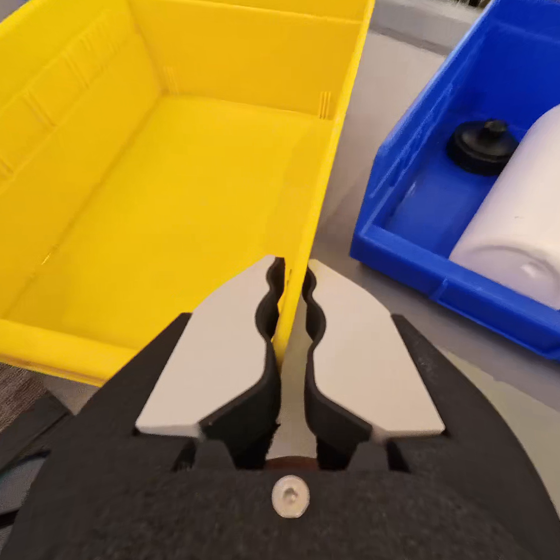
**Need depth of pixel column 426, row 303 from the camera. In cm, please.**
I'd estimate 22.8cm.

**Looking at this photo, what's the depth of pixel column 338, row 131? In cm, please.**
Depth: 15.0cm.

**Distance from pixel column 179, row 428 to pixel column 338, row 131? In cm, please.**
The distance is about 14.4cm.

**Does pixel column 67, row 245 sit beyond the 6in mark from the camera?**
Yes.

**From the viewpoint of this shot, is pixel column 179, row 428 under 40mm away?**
No.

